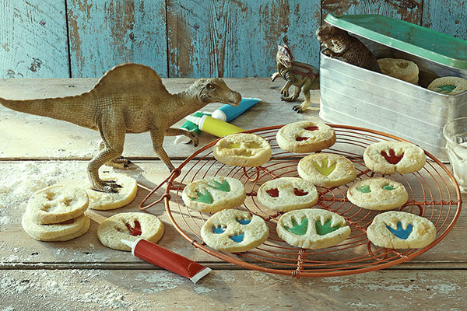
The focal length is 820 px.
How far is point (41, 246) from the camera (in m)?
0.74
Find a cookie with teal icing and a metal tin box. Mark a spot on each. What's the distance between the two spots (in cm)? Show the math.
Cookie with teal icing: at (312, 228), depth ≈ 72.1 cm
Metal tin box: at (395, 92), depth ≈ 88.4 cm
Difference in the image plane ≈ 16.7 cm
Depth difference = 88.4 − 72.1 = 16.3 cm
Total distance = √(difference in the image plane² + depth difference²) = √(16.7² + 16.3²) = 23.3 cm
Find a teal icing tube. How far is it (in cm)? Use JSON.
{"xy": [234, 110], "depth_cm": 98.9}
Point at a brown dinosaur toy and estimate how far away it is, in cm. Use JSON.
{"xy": [295, 76], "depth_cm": 100.4}
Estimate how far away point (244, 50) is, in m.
1.25
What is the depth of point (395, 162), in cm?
80.3
